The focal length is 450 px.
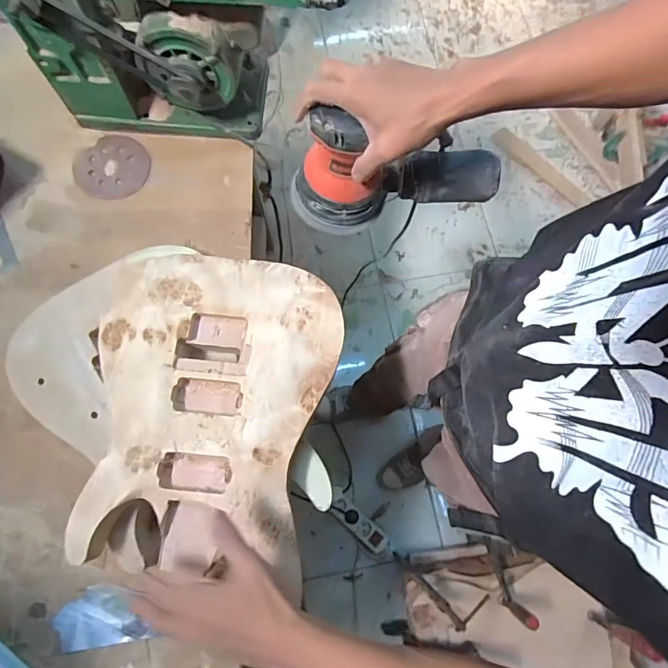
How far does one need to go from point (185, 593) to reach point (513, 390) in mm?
355

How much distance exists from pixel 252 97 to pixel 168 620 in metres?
0.718

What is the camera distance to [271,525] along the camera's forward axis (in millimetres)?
500

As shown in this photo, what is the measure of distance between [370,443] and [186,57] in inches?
40.96

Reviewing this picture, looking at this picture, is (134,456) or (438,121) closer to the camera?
(438,121)

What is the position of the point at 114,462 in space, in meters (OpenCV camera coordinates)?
(-0.252, 0.148, 0.512)

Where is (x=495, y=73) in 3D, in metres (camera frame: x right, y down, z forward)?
(0.139, -0.225, 0.384)

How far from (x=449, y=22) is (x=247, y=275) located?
5.472 ft

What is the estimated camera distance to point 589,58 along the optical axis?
36.1 centimetres

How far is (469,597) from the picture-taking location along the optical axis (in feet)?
3.477

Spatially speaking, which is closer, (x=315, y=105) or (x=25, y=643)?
(x=315, y=105)

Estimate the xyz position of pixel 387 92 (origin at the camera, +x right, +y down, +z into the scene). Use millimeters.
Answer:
(50, -227, 417)

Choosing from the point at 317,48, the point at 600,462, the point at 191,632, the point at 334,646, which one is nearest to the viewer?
the point at 600,462

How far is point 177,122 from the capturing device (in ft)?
2.330

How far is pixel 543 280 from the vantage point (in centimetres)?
34.9

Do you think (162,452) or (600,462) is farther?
(162,452)

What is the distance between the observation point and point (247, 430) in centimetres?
52.4

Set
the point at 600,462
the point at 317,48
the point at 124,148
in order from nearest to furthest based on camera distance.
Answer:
1. the point at 600,462
2. the point at 124,148
3. the point at 317,48

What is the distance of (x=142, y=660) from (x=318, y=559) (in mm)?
692

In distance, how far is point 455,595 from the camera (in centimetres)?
106.2

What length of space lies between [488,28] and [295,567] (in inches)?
77.78

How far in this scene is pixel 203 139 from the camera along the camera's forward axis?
2.376 feet

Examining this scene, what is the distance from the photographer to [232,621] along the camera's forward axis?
39.7 cm
